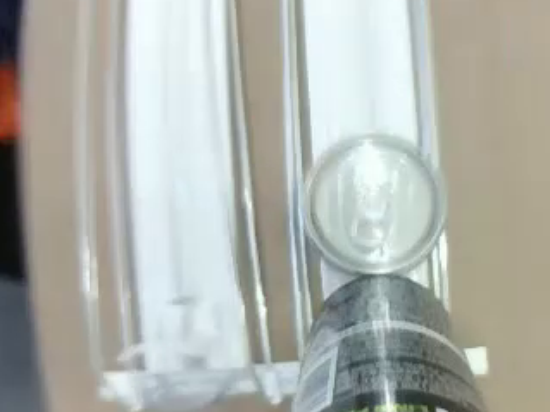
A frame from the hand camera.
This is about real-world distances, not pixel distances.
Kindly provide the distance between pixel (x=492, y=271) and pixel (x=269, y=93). approximately 17.9 centimeters
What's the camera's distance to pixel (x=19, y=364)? approximately 138.5 centimeters
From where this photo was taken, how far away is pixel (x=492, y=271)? approximately 36.7 centimeters
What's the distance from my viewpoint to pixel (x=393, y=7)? approximately 38.2 centimeters
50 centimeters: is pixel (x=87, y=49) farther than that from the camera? nope
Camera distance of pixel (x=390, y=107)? approximately 37.8 centimeters
